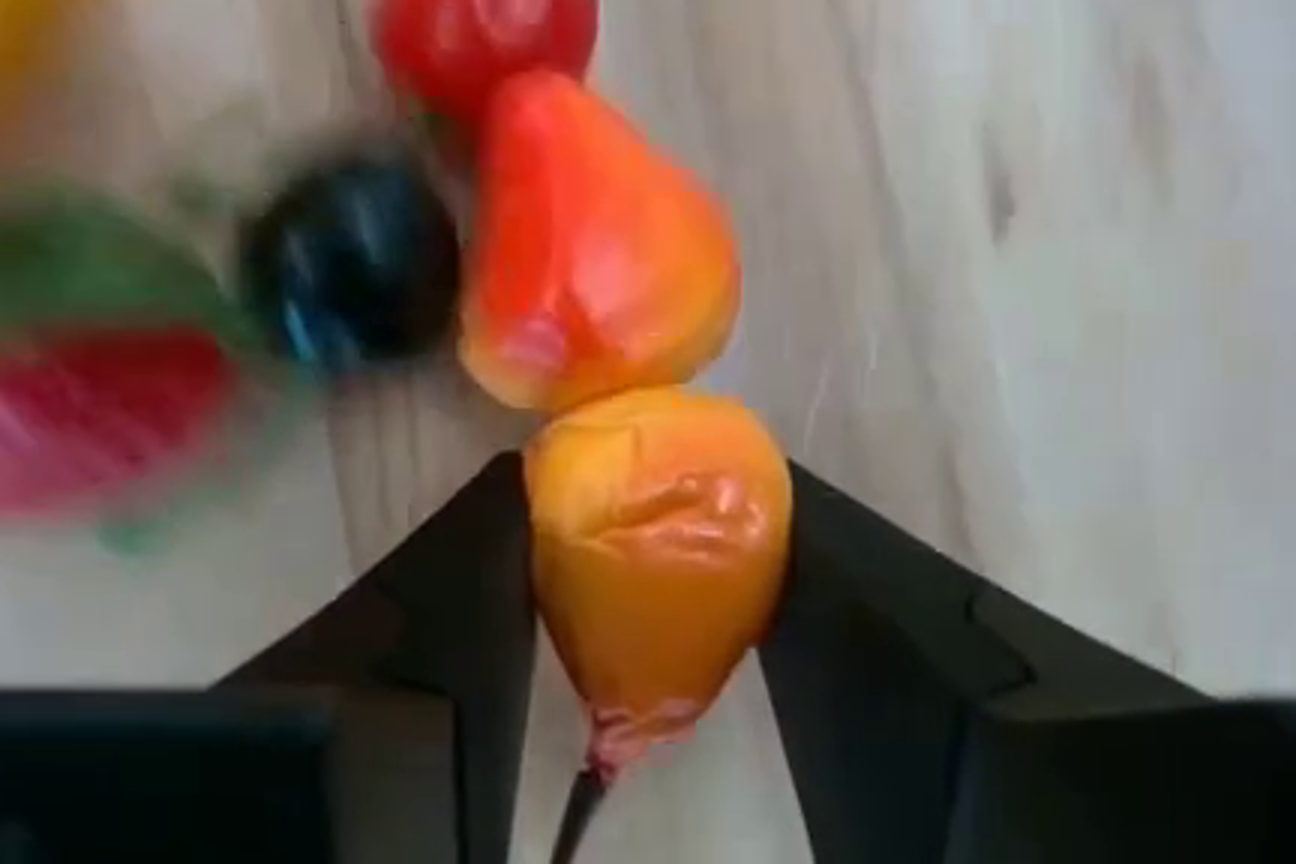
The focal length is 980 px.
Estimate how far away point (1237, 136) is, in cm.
14.1
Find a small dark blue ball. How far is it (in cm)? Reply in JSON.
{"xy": [349, 274], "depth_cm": 10.1}
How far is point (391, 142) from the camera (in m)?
0.122
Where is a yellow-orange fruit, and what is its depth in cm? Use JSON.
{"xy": [655, 469], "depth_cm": 8.3}
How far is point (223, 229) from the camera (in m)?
0.117
